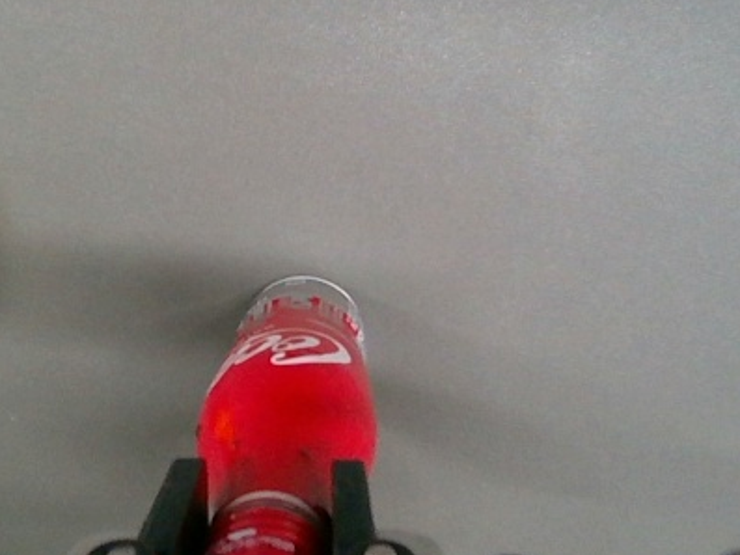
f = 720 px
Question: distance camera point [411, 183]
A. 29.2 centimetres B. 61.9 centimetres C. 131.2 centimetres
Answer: A

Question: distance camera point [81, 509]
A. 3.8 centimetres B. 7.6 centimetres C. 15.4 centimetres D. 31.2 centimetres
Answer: D

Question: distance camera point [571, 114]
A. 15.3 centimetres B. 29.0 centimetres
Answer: B

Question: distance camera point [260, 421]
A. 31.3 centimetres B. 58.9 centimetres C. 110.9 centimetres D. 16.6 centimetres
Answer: D

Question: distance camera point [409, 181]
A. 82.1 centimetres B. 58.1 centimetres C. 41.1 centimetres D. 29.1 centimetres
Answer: D

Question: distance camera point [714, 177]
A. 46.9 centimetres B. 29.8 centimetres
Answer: B

